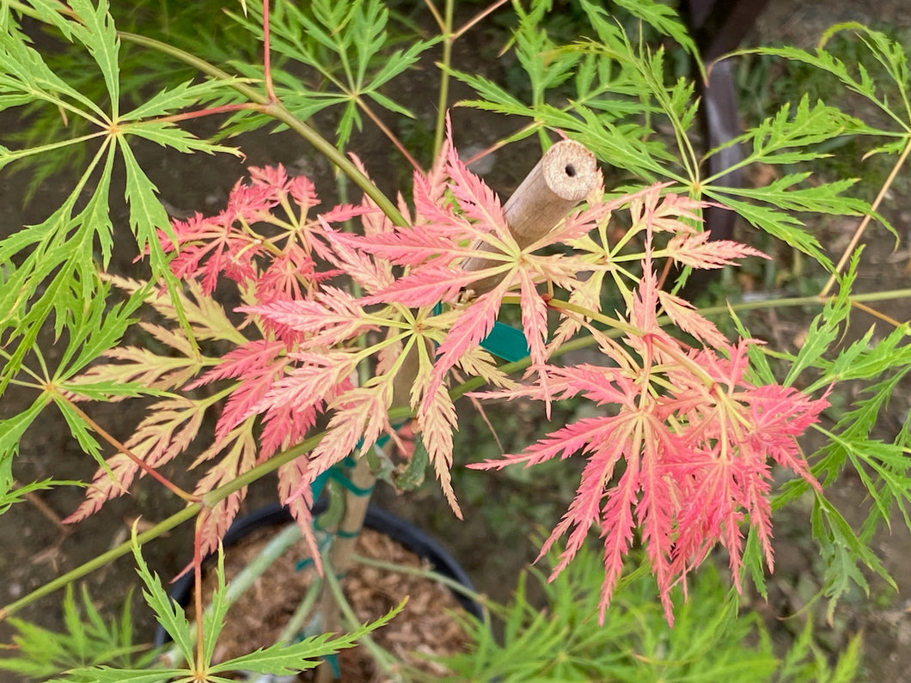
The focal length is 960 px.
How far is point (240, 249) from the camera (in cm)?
34.2
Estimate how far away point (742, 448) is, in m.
0.29
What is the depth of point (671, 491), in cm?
29.7
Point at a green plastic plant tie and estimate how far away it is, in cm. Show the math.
Location: (502, 340)
Opposite edges: (434, 307), (528, 353)
Span in pixels = sqrt((528 - 434)**2 + (353 - 307)**2) = 105 px
Real span ~ 3.6 cm
Distance = focal length * real span / span in pixels = 960 * 3.6 / 105 = 32.9 cm
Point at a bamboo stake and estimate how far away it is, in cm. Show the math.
Location: (544, 198)
Opposite edges: (473, 288), (586, 148)
Span in pixels = sqrt((586 - 473)**2 + (288 - 148)**2) = 180 px
Real span ~ 5.2 cm
Distance = focal length * real span / span in pixels = 960 * 5.2 / 180 = 27.7 cm
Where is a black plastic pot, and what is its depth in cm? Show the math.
Location: (370, 521)
Opposite edges: (174, 582), (444, 549)
Span in pixels = sqrt((444 - 174)**2 + (582 - 549)**2) = 272 px
Real span ~ 17.2 cm
Distance = focal length * real span / span in pixels = 960 * 17.2 / 272 = 60.7 cm
